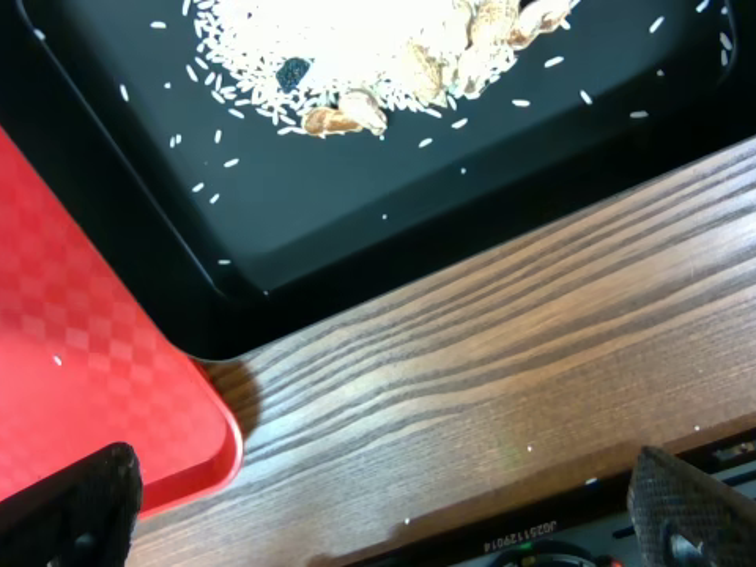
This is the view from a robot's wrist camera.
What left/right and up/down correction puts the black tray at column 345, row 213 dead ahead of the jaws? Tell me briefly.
Slide 1.9 centimeters to the left and 0.3 centimeters up.
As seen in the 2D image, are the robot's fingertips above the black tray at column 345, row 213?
No.
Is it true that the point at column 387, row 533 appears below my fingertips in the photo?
Yes.
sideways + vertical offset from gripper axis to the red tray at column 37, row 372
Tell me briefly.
Move 20.1 centimeters to the left and 9.7 centimeters down.
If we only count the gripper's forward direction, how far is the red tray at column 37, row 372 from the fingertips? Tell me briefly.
The red tray at column 37, row 372: 17.0 centimeters.
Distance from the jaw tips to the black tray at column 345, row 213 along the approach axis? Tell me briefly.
Close to 15.4 centimeters.
